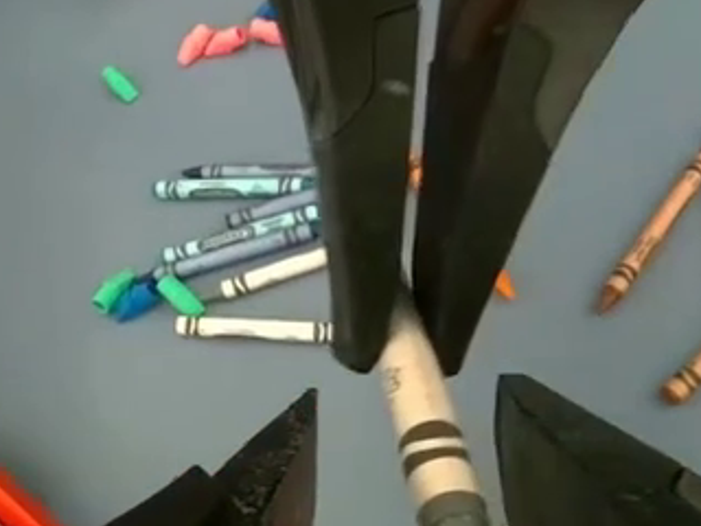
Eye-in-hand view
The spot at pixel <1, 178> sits 39 cm from the camera.
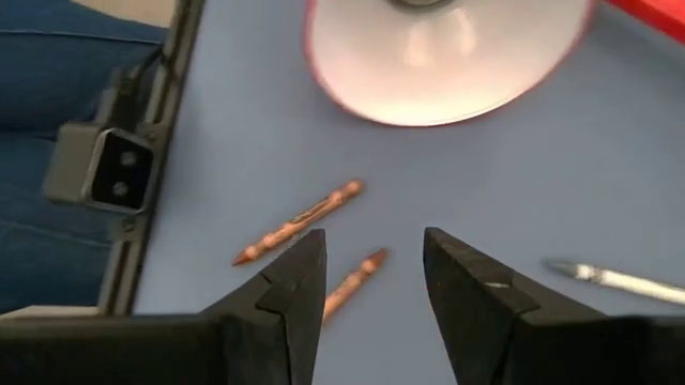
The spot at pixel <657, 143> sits 20 cm from the camera.
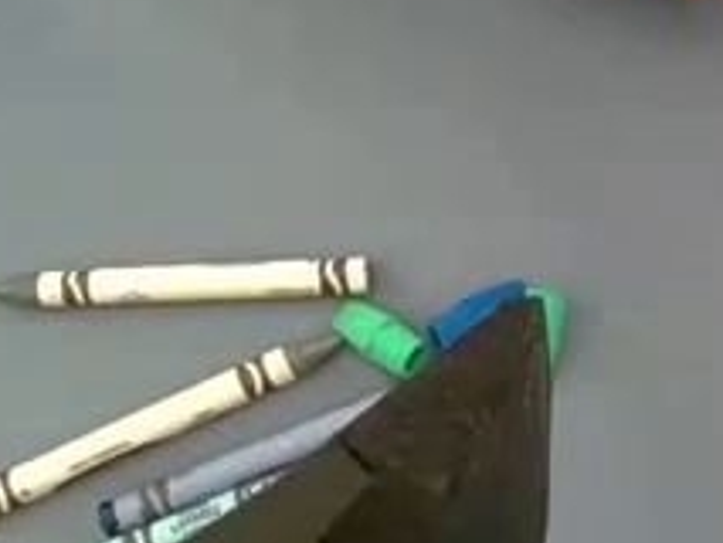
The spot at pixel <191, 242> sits 28 cm from the camera.
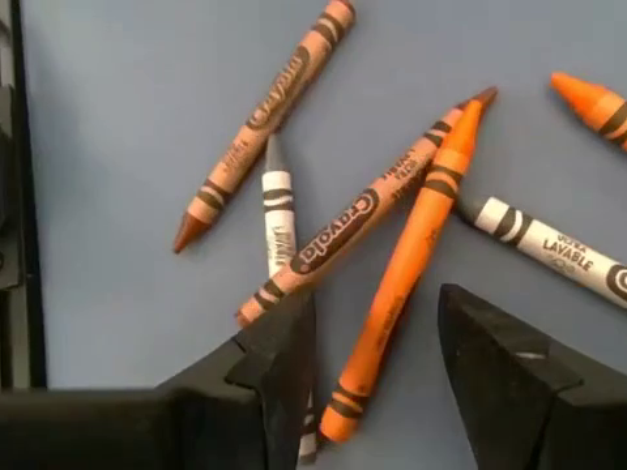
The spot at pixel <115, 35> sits 17 cm from the camera.
